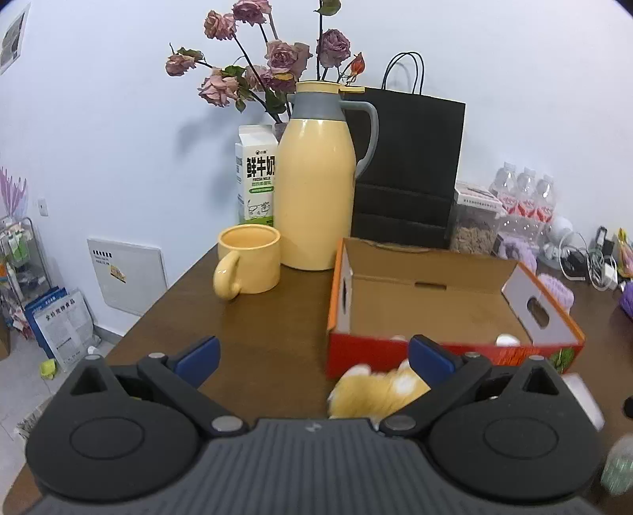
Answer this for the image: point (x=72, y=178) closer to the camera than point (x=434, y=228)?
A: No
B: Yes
A: No
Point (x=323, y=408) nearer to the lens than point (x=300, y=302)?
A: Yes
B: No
A: Yes
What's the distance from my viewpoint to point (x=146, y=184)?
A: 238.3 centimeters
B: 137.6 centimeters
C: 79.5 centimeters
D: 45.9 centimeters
C: 79.5 centimeters
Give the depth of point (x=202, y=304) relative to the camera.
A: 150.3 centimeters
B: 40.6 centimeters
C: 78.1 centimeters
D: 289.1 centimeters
B: 40.6 centimeters
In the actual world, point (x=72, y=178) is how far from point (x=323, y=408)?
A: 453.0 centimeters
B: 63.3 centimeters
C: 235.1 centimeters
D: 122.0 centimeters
D: 122.0 centimeters
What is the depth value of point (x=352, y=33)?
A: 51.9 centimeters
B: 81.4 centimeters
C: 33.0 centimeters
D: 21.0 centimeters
A: 51.9 centimeters
